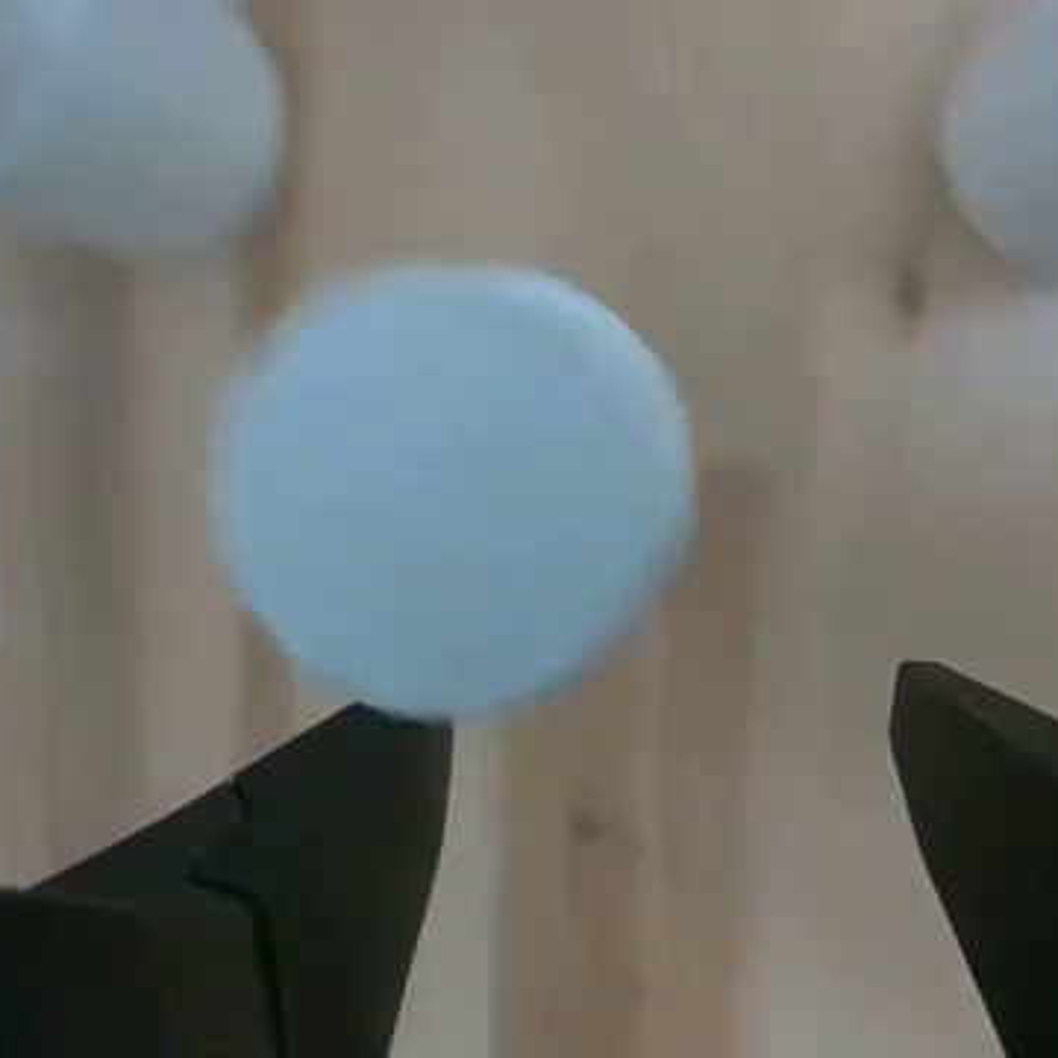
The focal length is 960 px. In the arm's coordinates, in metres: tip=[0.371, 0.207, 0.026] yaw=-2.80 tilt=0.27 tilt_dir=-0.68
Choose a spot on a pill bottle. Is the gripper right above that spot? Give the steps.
Pill bottle: at (456, 489)
Spot straight below the gripper: (688, 627)
Error right in the picture ≈ -0.015 m
Error up in the picture ≈ 0.027 m
Picture right, in the arm's axes = (cos(yaw), sin(yaw)) = (cos(-2.80), sin(-2.80)) = (-0.942, -0.335)
Picture up, in the arm's axes = (-sin(yaw), cos(yaw)) = (0.335, -0.942)
Move = error right × picture right + error up × picture up = -0.015 × (-0.942, -0.335) + 0.027 × (0.335, -0.942) = (0.023, -0.020) m
New position = tip + move = (0.371, 0.207) + (0.023, -0.020) = (0.394, 0.187) m
Distance to move = √(0.023² + (-0.020)²) = 0.030 m
Lined up (within 0.02 m)? 0.030 ≥ 0.02, so no
